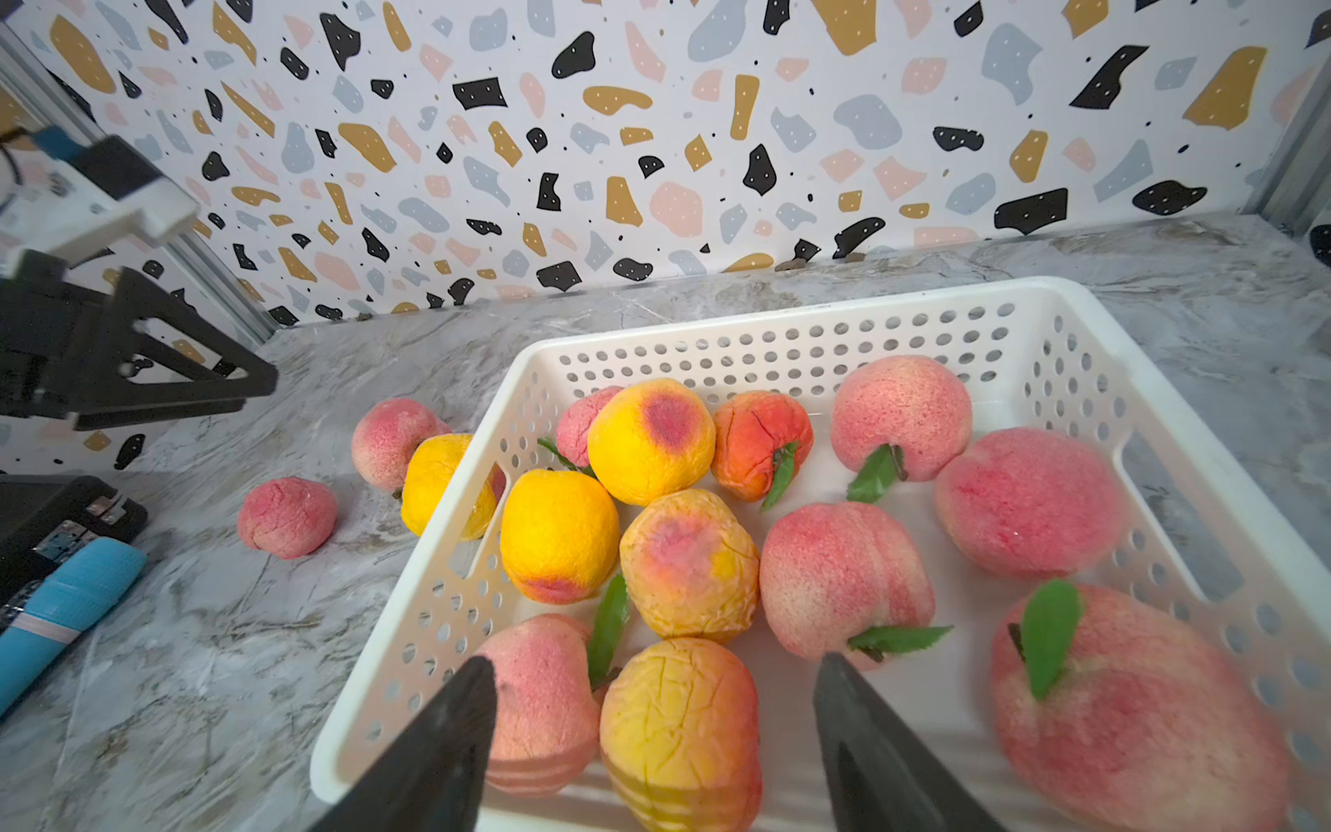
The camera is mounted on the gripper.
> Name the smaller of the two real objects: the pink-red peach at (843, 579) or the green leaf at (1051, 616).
green leaf
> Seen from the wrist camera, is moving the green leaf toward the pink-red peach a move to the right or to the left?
left
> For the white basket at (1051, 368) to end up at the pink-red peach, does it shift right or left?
left
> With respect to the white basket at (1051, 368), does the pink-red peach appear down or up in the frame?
down
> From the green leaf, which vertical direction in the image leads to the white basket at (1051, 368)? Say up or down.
up
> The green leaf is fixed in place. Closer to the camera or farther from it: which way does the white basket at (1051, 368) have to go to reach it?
closer
